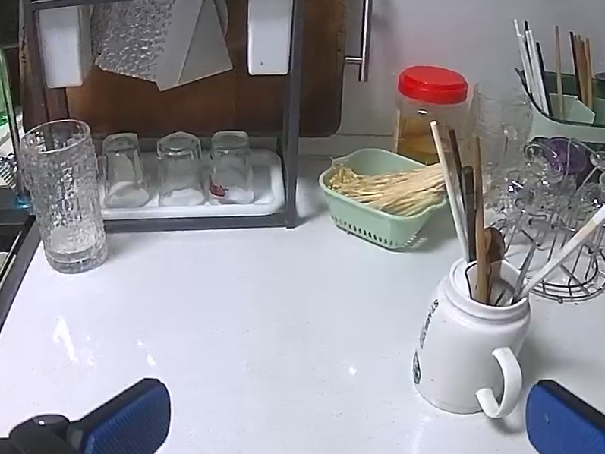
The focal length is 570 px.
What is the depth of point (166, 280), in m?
0.603
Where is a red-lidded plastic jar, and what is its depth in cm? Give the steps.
Pixel: (428, 93)
Edge pixels: (397, 113), (467, 116)
Apparent size = √((467 − 397)² + (116 − 113)²) = 70 px
True size ≈ 9.4 cm
Depth = focal length × true size / apparent size = 570 × 9.4 / 70 = 76.5 cm
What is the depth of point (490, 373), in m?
0.458
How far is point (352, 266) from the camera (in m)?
0.653
